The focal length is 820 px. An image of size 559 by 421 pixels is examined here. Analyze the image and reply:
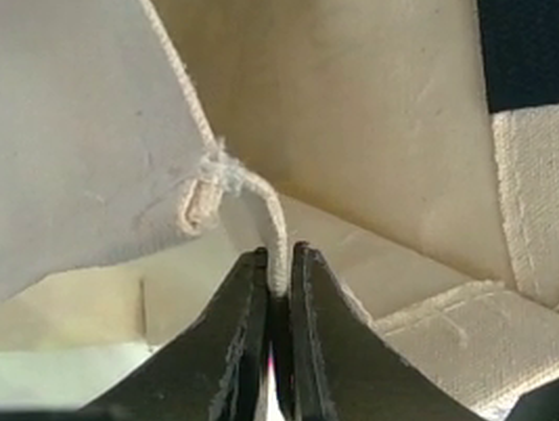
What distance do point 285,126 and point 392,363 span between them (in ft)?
0.535

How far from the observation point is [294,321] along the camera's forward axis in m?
0.107

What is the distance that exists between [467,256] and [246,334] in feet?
0.313

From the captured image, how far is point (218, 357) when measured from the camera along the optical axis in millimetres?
95

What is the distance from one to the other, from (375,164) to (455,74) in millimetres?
34

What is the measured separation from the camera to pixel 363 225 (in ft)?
0.709

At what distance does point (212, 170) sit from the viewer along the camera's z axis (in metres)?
0.117

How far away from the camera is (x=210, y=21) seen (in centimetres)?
30.2

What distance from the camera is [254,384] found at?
0.288 ft

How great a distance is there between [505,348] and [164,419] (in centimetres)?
9.7

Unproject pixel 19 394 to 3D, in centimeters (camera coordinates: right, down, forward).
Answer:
(-10.9, 7.7, 34.9)

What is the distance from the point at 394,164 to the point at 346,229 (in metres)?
0.022

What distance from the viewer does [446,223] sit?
192 mm

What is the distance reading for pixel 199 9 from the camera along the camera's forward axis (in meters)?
0.309

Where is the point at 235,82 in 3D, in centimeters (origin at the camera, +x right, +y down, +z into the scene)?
(-1.5, -4.4, 28.2)

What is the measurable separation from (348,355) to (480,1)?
115mm

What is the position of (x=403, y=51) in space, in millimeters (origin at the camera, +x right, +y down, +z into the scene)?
(31, -41, 207)

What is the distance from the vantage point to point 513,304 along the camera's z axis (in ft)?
0.558
